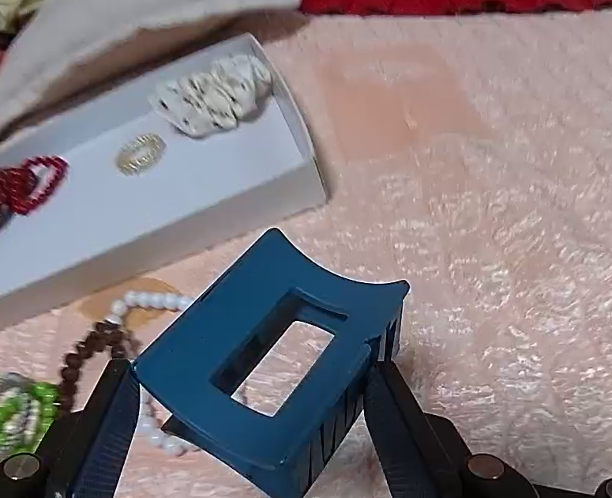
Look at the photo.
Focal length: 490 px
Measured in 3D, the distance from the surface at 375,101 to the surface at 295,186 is 4 inches.
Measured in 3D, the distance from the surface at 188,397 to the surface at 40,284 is 8 inches.
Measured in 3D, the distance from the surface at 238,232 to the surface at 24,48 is 16 inches.
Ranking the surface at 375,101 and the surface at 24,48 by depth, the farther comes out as the surface at 24,48.
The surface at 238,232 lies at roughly 11 inches from the camera.
